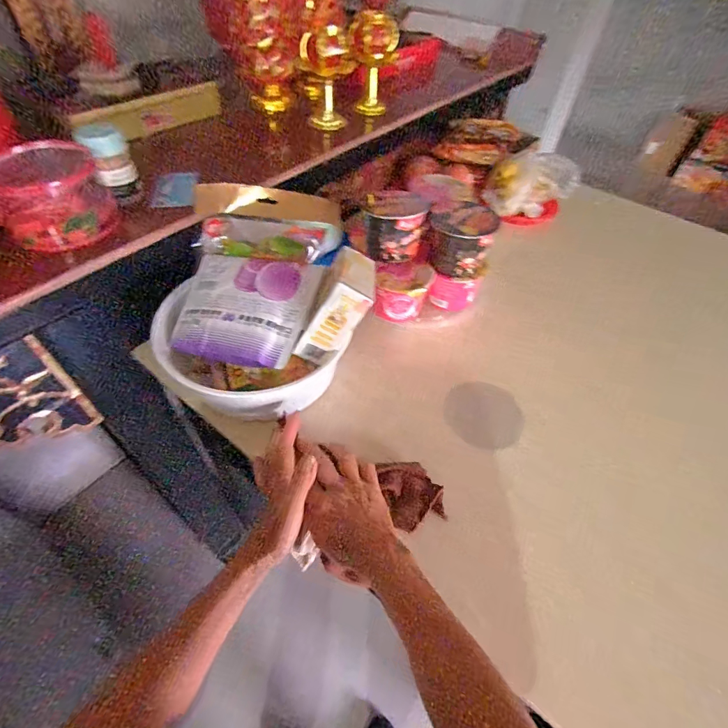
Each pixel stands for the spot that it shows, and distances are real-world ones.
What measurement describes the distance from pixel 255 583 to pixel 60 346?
0.387 metres

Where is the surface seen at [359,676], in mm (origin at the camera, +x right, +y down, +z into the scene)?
(-12, 853, 1094)

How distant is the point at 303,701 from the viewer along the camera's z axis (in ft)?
3.497

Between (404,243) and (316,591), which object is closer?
(404,243)

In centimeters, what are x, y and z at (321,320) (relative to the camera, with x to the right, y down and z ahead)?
(-4.7, -4.8, 44.2)

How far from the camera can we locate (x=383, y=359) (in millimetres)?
572

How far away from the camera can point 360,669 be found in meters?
1.104

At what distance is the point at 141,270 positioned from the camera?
524 mm

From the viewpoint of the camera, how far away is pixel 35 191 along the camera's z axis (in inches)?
16.86

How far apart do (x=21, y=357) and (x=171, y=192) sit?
282 millimetres

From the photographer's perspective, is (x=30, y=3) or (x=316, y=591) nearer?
(x=30, y=3)

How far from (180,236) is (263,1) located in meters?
0.439

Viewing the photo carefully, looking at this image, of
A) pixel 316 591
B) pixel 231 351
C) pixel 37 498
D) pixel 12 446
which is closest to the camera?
pixel 231 351

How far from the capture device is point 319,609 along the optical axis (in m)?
1.184

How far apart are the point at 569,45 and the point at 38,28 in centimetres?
241.6

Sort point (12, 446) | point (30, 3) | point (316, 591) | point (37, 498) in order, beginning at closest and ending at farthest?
1. point (12, 446)
2. point (37, 498)
3. point (30, 3)
4. point (316, 591)

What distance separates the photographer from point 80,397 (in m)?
0.571

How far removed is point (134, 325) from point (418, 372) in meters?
0.413

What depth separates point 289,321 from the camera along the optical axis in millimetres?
466

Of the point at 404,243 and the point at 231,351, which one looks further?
the point at 404,243

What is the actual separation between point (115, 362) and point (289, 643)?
3.218 ft

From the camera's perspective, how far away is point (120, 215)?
505 millimetres

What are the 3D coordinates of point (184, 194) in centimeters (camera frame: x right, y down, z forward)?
(-25.8, -24.3, 57.7)
